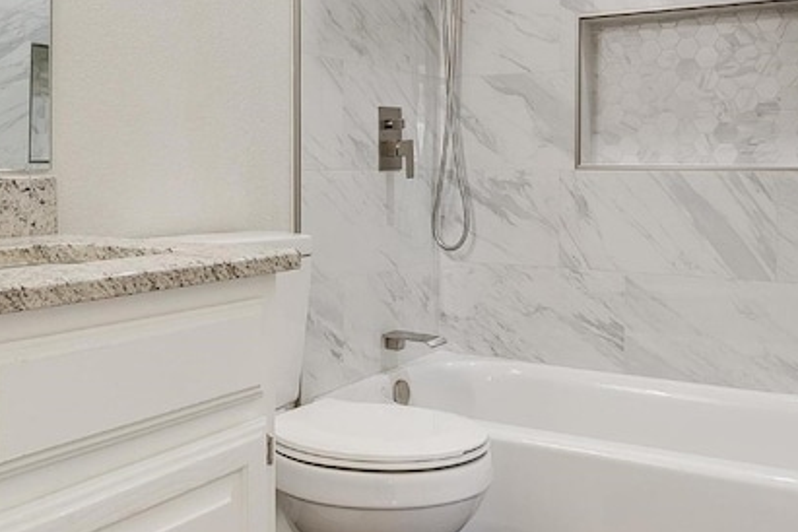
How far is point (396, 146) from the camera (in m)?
2.873
